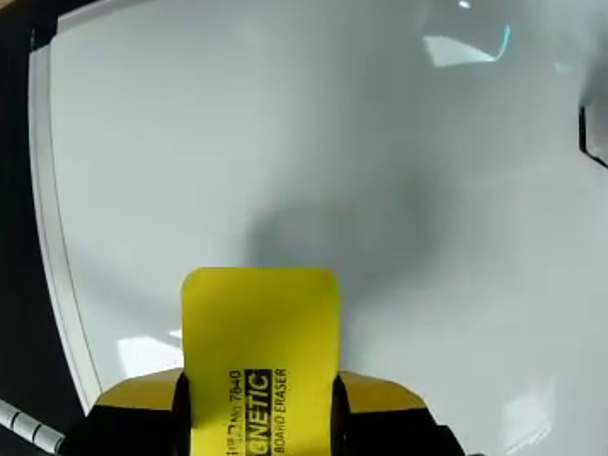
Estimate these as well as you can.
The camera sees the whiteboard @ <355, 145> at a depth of 0.185 m.
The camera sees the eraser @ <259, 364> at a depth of 0.092 m.
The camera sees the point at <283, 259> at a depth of 0.179 m.
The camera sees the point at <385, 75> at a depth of 0.188 m.
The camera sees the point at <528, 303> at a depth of 0.192 m.
